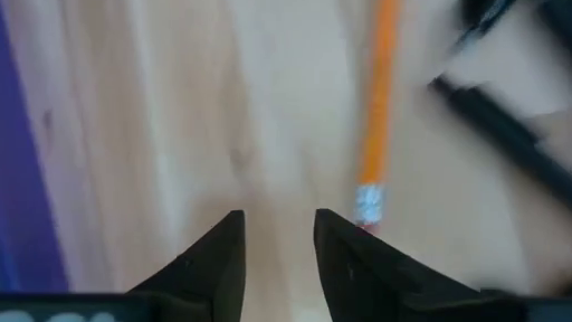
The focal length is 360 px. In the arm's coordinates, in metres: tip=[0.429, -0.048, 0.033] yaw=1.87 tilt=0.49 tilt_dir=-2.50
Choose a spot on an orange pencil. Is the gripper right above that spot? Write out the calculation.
Orange pencil: at (378, 88)
Where the gripper would land: (292, 221)
Offset right in the picture ≈ 0.033 m
Offset up in the picture ≈ 0.050 m
Picture right, in the arm's axes = (cos(yaw), sin(yaw)) = (cos(1.87), sin(1.87)) = (-0.295, 0.956)
Picture up, in the arm's axes = (-sin(yaw), cos(yaw)) = (-0.956, -0.295)
Move = offset right × picture right + offset up × picture up = 0.033 × (-0.295, 0.956) + 0.050 × (-0.956, -0.295) = (-0.058, 0.017) m
Target = tip + move = (0.429, -0.048) + (-0.058, 0.017) = (0.371, -0.031) m
Distance to move = √((-0.058)² + 0.017²) = 0.060 m
Lined up (within 0.02 m)? 0.060 ≥ 0.02, so no
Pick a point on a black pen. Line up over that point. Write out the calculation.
Black pen: at (473, 104)
Where the gripper would land: (292, 221)
Offset right in the picture ≈ 0.065 m
Offset up in the picture ≈ 0.042 m
Picture right, in the arm's axes = (cos(yaw), sin(yaw)) = (cos(1.87), sin(1.87)) = (-0.295, 0.956)
Picture up, in the arm's axes = (-sin(yaw), cos(yaw)) = (-0.956, -0.295)
Move = offset right × picture right + offset up × picture up = 0.065 × (-0.295, 0.956) + 0.042 × (-0.956, -0.295) = (-0.059, 0.050) m
Target = tip + move = (0.429, -0.048) + (-0.059, 0.050) = (0.370, 0.002) m
Distance to move = √((-0.059)² + 0.050²) = 0.077 m
Lined up before moving (within 0.02 m)? 0.077 ≥ 0.02, so no
